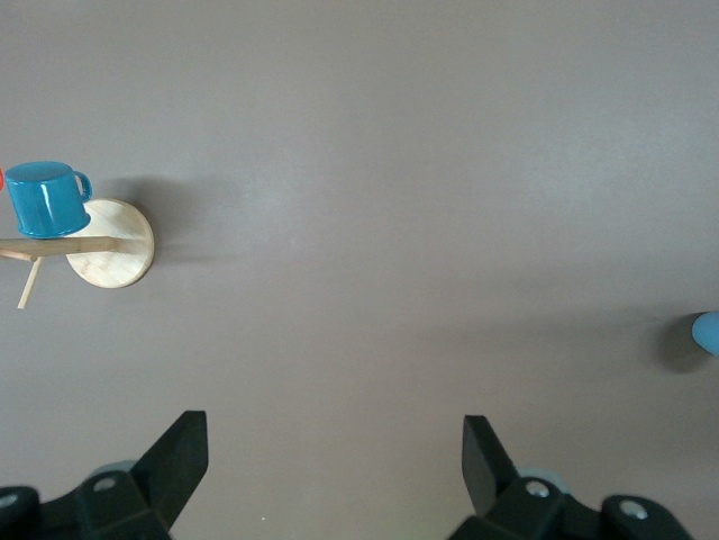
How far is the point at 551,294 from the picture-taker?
24.84 inches

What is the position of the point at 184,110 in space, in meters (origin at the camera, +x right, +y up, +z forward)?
(-0.254, 0.233, 0.616)

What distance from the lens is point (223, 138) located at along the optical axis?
0.619 m

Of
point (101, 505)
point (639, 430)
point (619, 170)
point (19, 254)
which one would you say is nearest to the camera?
point (101, 505)

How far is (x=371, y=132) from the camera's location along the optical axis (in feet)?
2.009

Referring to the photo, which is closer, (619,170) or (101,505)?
(101,505)

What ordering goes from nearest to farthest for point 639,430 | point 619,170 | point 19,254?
point 19,254, point 619,170, point 639,430

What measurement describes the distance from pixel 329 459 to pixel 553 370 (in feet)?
1.194

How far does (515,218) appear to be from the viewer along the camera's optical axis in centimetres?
62.1

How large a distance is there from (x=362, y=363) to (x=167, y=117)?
45.4 centimetres

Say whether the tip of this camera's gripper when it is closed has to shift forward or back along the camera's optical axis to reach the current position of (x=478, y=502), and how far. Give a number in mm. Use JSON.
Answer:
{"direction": "back", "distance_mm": 33}

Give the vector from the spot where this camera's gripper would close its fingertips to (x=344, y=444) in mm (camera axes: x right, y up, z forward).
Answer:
(-18, -198, 502)

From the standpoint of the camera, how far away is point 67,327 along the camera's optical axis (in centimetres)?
65.9

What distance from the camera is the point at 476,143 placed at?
2.002ft

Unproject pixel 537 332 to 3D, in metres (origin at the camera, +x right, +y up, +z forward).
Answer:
(0.256, -0.084, 0.638)

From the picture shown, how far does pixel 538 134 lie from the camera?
60.6 cm

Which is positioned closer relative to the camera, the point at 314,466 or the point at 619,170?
the point at 619,170

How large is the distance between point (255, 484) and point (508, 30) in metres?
0.761

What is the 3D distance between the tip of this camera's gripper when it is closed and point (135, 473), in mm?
71

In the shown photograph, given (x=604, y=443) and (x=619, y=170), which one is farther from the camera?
(x=604, y=443)

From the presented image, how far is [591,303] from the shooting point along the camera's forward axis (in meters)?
0.631

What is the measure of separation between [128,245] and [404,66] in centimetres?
46.9

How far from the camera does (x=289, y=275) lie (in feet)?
2.095

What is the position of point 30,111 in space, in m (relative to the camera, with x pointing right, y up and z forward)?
(-0.479, 0.235, 0.623)

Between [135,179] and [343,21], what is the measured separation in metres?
0.371

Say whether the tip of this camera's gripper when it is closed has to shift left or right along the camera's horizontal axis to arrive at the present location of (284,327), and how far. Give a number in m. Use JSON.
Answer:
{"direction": "left", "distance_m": 0.106}

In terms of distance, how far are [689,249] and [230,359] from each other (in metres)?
0.688
